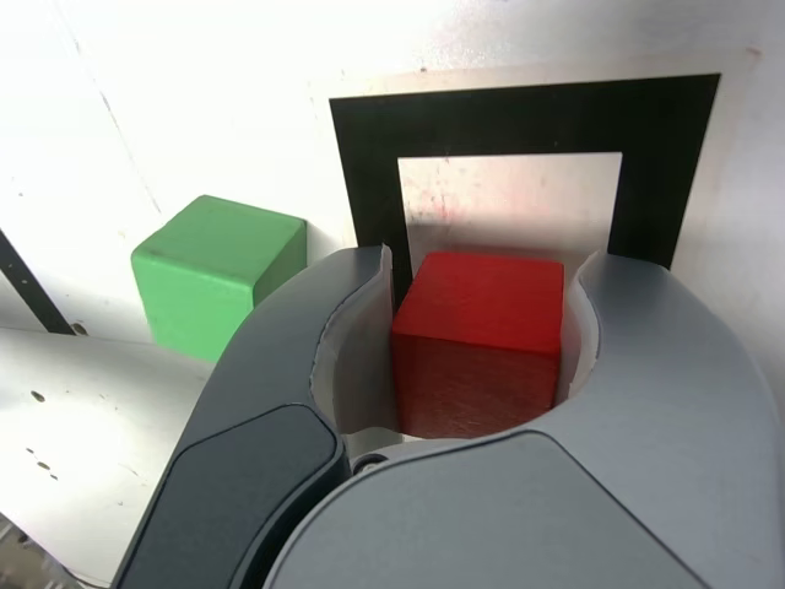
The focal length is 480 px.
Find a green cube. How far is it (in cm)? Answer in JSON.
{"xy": [218, 274], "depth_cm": 13.8}
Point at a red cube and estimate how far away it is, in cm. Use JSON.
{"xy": [480, 341], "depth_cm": 10.9}
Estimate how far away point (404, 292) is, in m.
0.172
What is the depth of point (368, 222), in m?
0.159
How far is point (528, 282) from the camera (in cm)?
12.5
